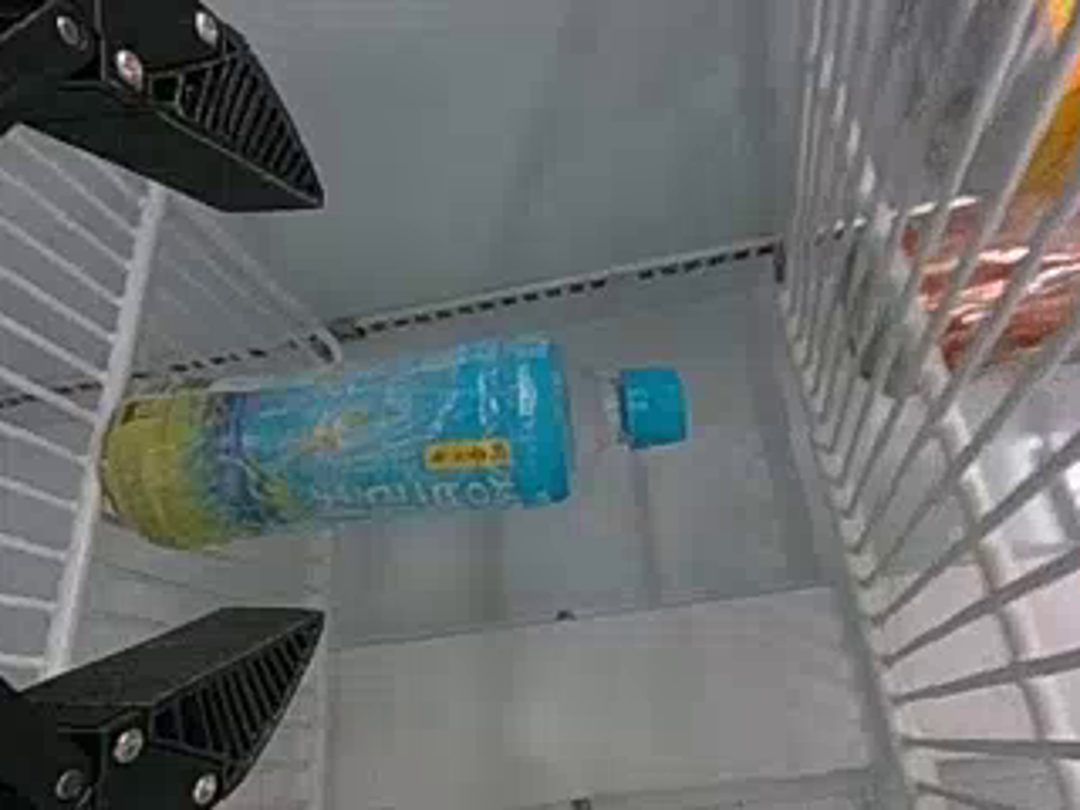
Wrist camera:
**Question:** Compare the true physical dimensions of the bottle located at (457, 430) and the blue cap located at (653, 393). Which is smaller?
A) the blue cap
B) the bottle
**Answer:** A)

**Question:** Going by the image alone, is the blue cap located at (653, 393) on the right or the left of the bottle?
A) left
B) right
**Answer:** B)

